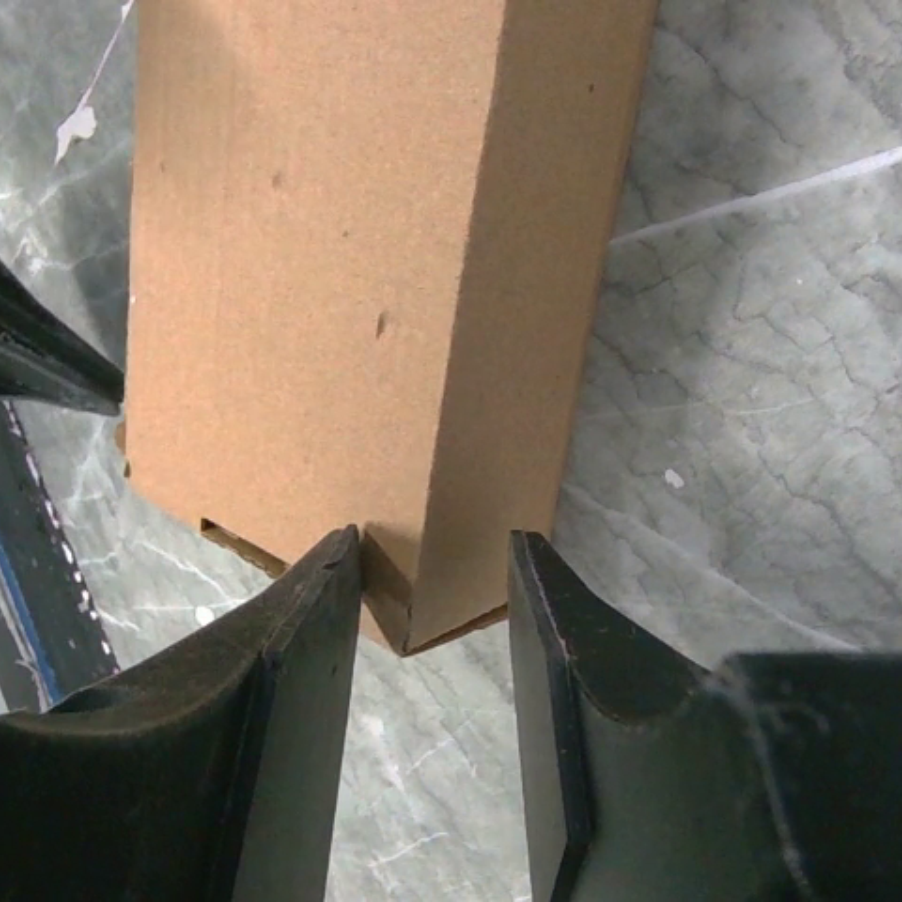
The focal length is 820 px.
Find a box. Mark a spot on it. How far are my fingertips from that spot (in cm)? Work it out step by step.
Where the fingertips would meet: at (438, 549), depth ≈ 14.9 cm
Box: at (380, 151), depth ≈ 13.1 cm
Ahead = object depth - fingertip depth = 13.1 - 14.9 = -1.8 cm
Right of the fingertips ≈ -0.9 cm
Down from the fingertips ≈ -6.6 cm
Straight-line distance = √(ahead² + right² + down²) = √((-1.8)² + (-0.9)² + (-6.6)²) = 6.9 cm
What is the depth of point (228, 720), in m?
0.068
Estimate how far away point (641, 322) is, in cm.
16.2
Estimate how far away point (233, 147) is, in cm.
15.2
